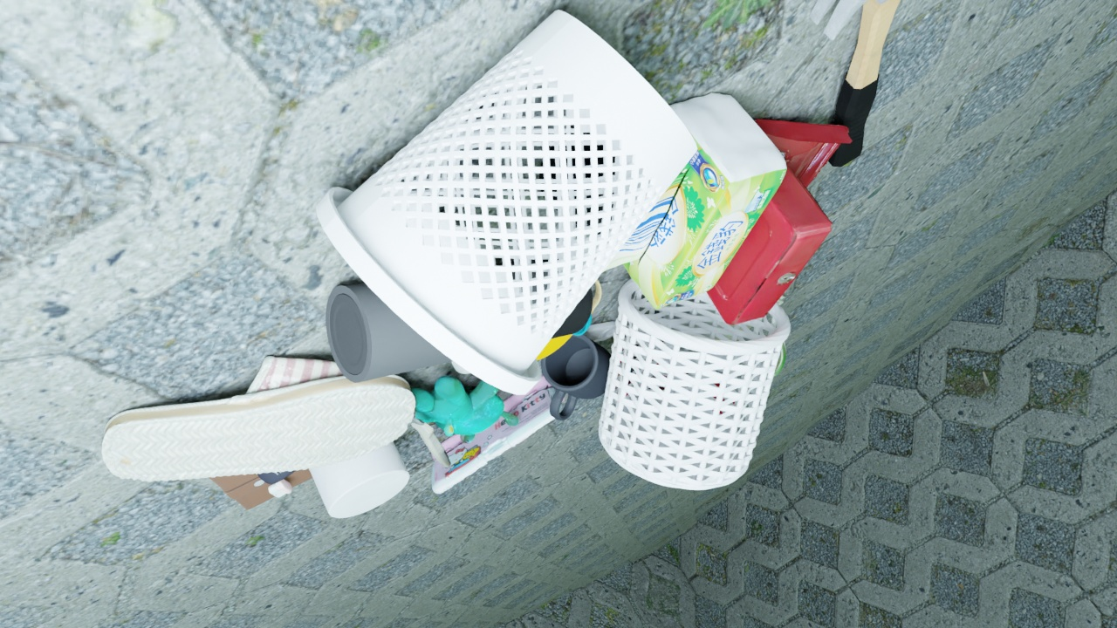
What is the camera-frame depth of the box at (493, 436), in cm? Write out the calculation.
Edges: (431, 472), (553, 392)
Physical size across the view ≈ 19.4 cm
Size in pixels = √((553 - 431)² + (472 - 392)²) = 146 px
Focal length ≈ 800 px
Distance from the camera = focal length × physical size / size in pixels = 800 × 19.4 / 146 = 106.3 cm
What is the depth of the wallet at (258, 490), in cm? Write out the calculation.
Edges: (214, 482), (311, 474)
Physical size across the view ≈ 10.6 cm
Size in pixels = √((311 - 214)² + (482 - 474)²) = 97 px
Distance from the camera = focal length × physical size / size in pixels = 800 × 10.6 / 97 = 87.4 cm
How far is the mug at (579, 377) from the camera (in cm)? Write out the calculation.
Edges: (570, 338), (569, 416)
Physical size across the view ≈ 9.4 cm
Size in pixels = √((570 - 569)² + (416 - 338)²) = 78 px
Distance from the camera = focal length × physical size / size in pixels = 800 × 9.4 / 78 = 96.4 cm
